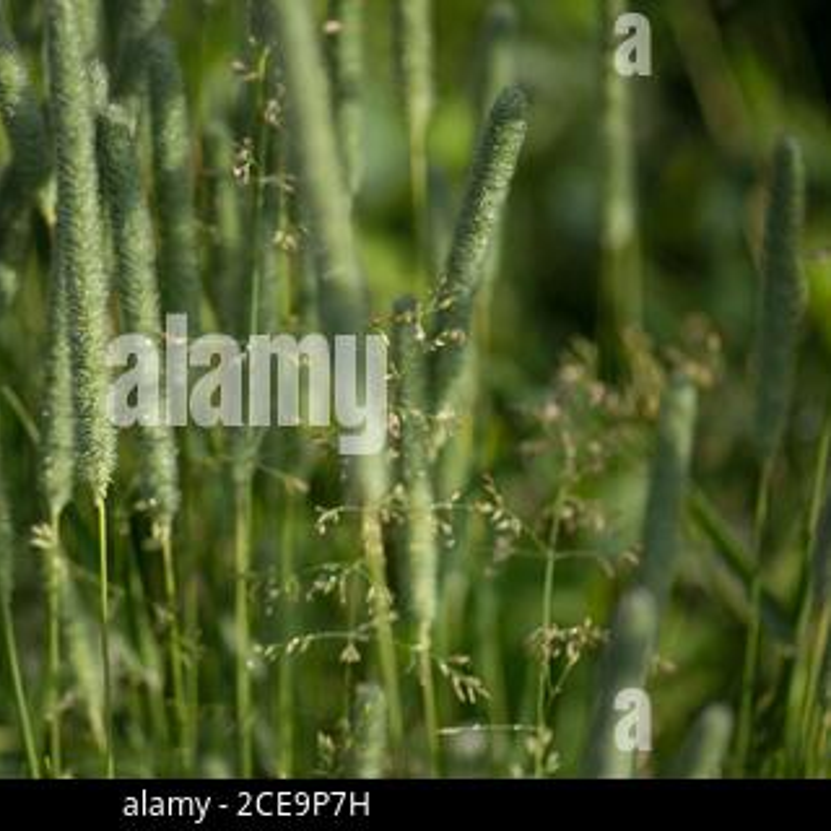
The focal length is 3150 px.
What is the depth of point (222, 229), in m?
0.78
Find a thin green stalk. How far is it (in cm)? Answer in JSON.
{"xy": [476, 237], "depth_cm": 67.8}
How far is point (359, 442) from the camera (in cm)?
65.2
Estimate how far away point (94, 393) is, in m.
0.67
